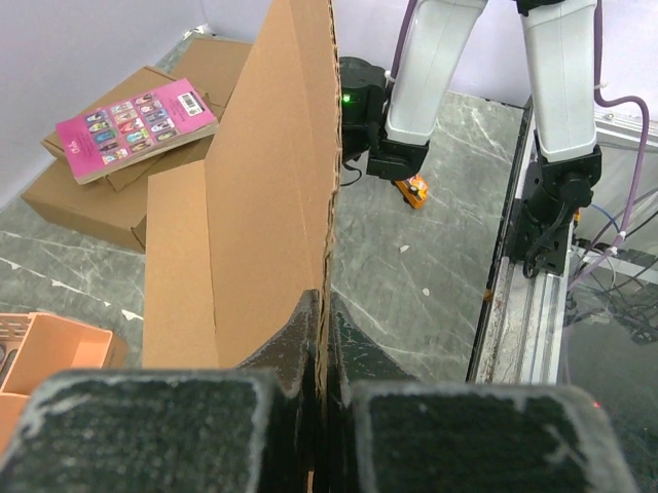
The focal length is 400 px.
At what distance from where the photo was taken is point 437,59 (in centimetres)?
38.7

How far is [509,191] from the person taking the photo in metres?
0.627

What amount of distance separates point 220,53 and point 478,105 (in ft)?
1.618

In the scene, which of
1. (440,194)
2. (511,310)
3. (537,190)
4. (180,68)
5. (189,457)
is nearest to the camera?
(189,457)

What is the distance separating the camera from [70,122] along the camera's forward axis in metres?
0.562

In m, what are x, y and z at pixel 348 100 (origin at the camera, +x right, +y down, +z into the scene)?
(0.022, -0.162, 0.436)

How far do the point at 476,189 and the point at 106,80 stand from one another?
2.239ft

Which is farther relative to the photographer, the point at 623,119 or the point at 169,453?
the point at 623,119

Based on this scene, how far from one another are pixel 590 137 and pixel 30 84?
0.773 meters

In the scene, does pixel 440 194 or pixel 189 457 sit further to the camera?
pixel 440 194

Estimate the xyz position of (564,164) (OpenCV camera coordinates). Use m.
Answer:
(0.276, -0.099, 0.465)

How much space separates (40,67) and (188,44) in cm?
31.7

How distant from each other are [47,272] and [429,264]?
0.525 metres

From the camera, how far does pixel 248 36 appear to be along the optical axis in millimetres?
886

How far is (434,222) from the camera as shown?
23.27 inches

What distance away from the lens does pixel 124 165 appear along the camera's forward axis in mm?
526

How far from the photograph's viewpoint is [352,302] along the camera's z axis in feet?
1.710

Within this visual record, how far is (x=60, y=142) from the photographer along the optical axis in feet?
1.805

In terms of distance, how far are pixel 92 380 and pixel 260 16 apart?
95.6 centimetres

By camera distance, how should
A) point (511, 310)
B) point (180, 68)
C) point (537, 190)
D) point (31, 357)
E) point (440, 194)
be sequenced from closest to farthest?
1. point (31, 357)
2. point (511, 310)
3. point (537, 190)
4. point (440, 194)
5. point (180, 68)

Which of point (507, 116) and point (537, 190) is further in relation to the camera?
point (507, 116)

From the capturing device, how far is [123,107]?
22.80 inches

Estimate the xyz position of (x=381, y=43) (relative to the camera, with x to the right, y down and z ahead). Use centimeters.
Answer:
(10.5, -40.1, 77.9)
